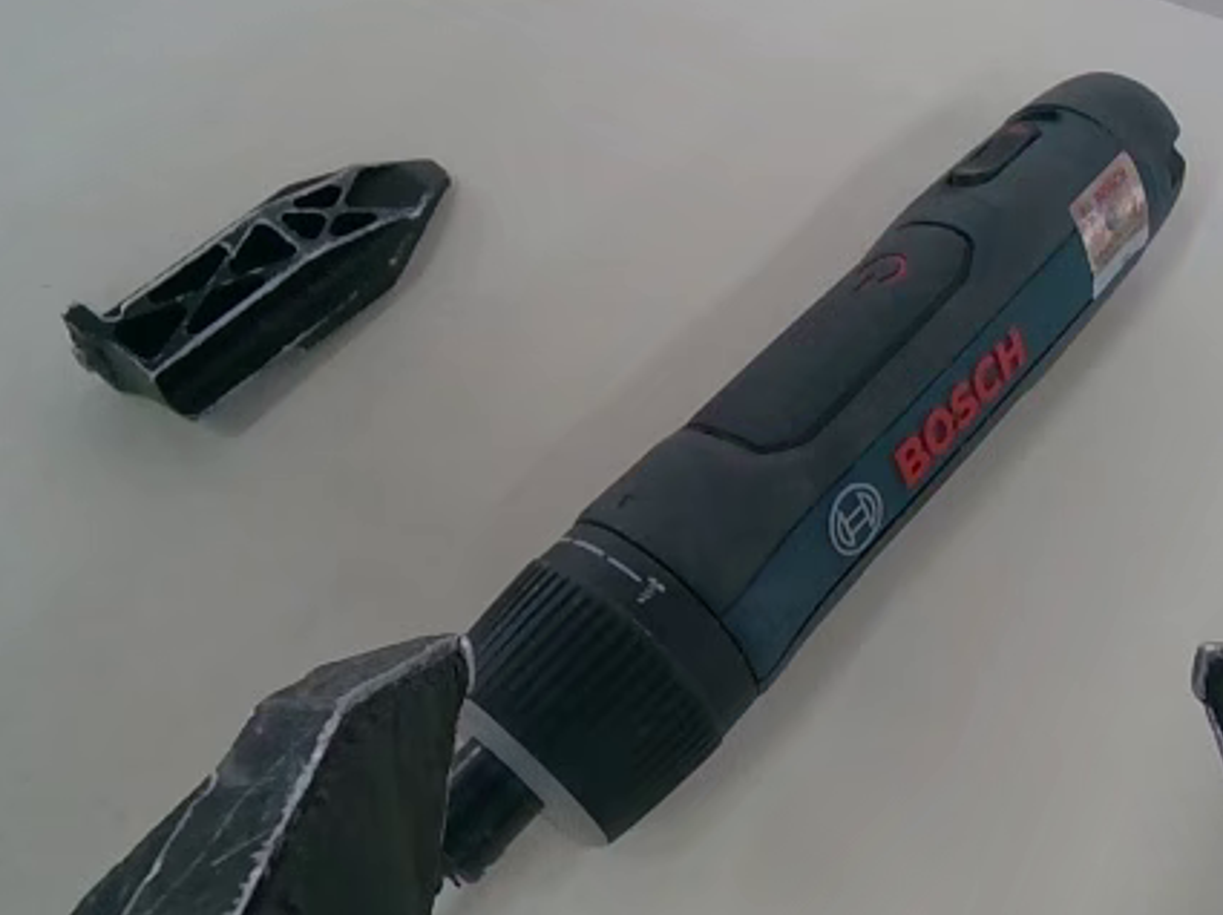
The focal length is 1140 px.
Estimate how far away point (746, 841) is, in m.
0.17
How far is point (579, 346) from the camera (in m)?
0.21
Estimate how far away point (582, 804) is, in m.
0.15
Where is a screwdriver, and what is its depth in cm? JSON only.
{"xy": [631, 645], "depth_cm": 15.2}
